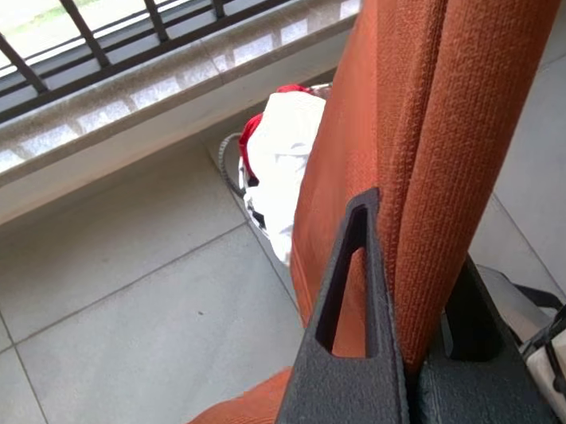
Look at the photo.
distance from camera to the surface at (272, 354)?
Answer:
The surface at (272, 354) sits about 109.9cm away.
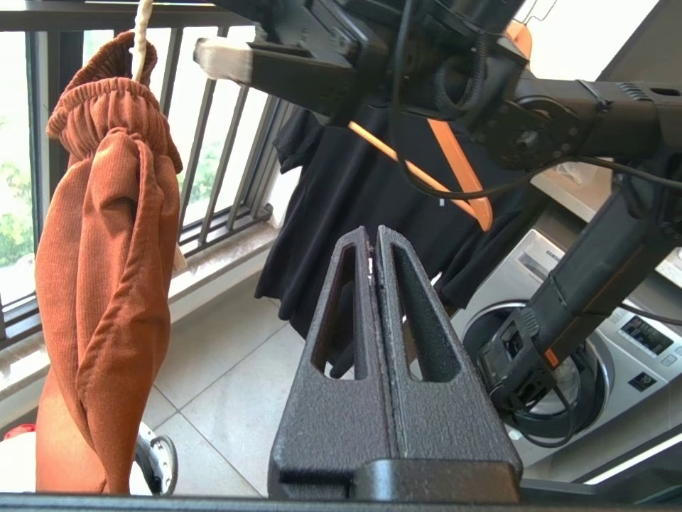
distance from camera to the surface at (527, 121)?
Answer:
The surface at (527, 121) sits about 33.3cm away.
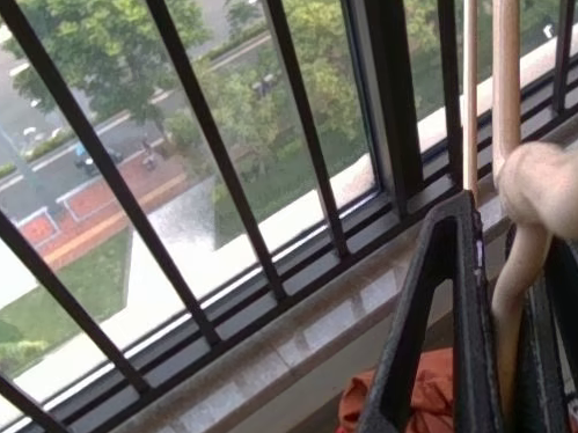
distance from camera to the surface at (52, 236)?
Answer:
The surface at (52, 236) sits about 91.9cm away.
